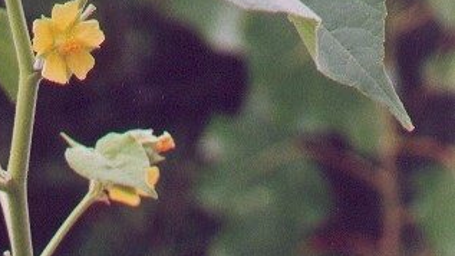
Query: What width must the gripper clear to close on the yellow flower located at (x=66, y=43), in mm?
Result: 21
